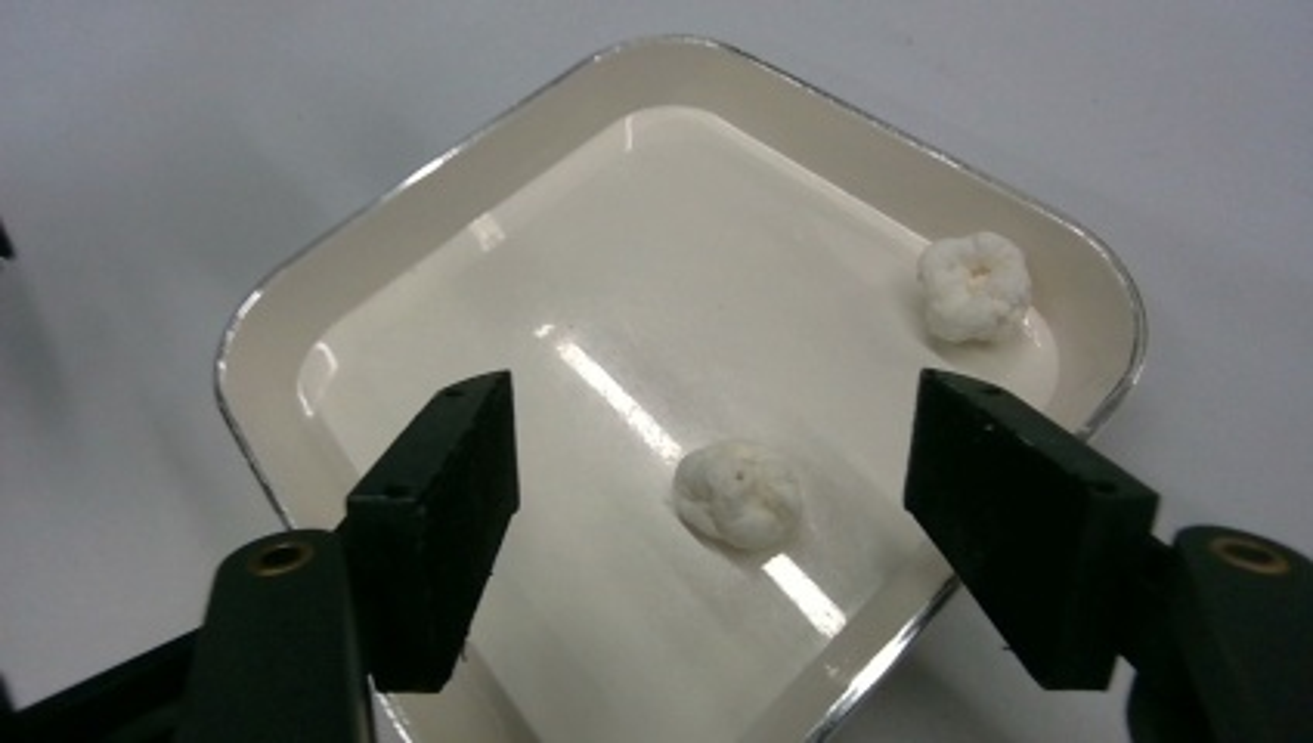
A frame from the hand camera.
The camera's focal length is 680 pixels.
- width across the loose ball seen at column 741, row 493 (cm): 2.4
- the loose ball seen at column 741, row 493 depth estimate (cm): 11.7
